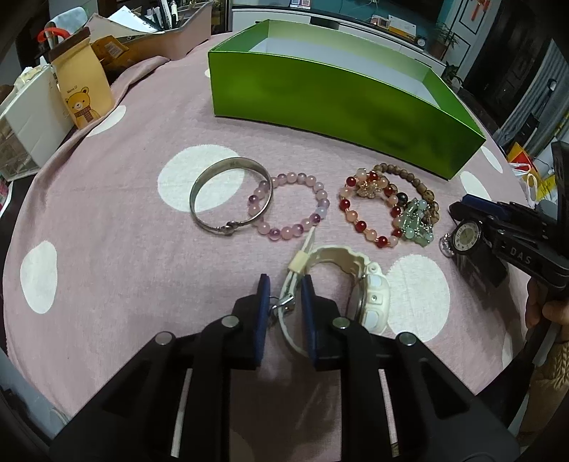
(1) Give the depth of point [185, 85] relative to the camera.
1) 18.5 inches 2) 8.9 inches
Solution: 2
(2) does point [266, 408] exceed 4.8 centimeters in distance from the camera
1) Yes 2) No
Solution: 1
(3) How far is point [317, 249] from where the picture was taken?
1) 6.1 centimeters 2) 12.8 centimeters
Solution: 2
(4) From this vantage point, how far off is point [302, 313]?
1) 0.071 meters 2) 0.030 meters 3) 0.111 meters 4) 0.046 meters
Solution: 3
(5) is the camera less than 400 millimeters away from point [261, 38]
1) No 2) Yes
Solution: 2
